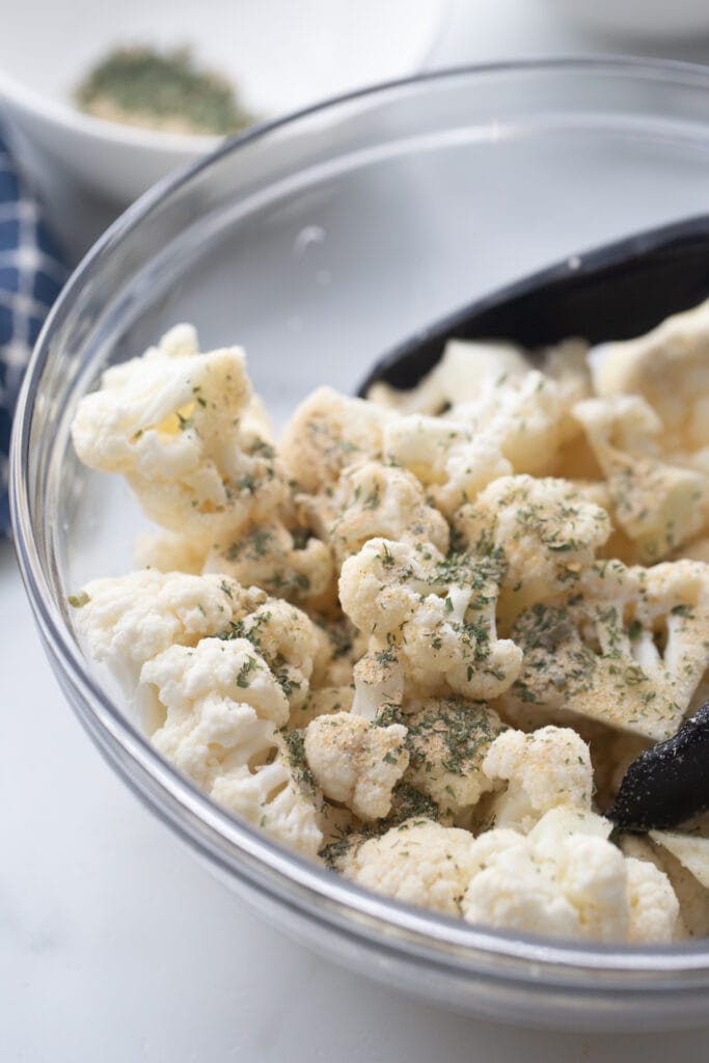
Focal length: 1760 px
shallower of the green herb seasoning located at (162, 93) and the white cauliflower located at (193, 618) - the white cauliflower
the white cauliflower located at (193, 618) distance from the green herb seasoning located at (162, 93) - 27 cm
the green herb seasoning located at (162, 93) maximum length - 6 cm
